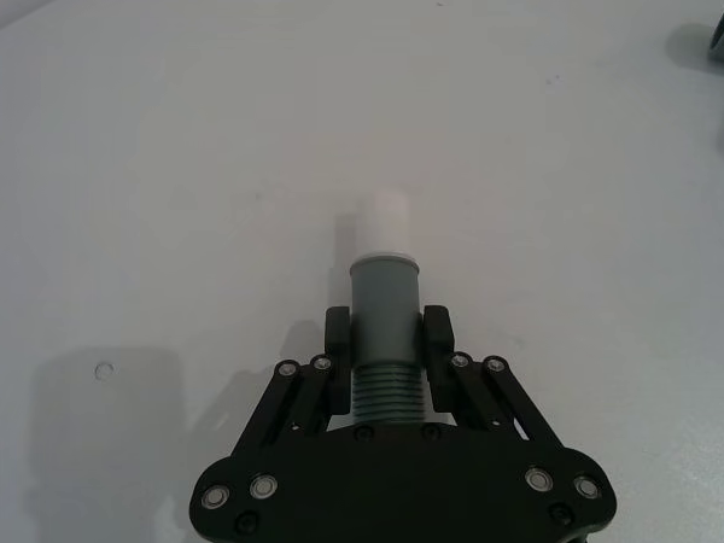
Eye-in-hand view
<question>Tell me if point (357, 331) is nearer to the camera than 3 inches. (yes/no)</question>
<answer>no</answer>
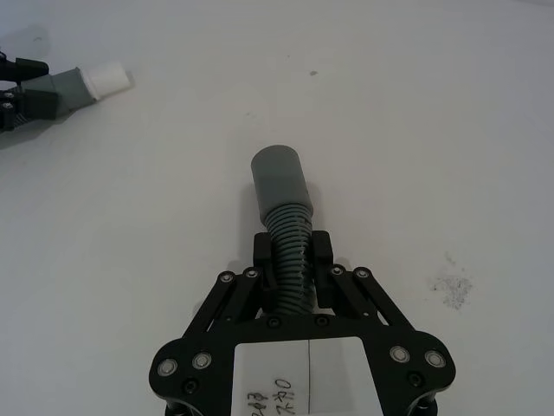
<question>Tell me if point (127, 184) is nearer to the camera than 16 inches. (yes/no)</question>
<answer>yes</answer>
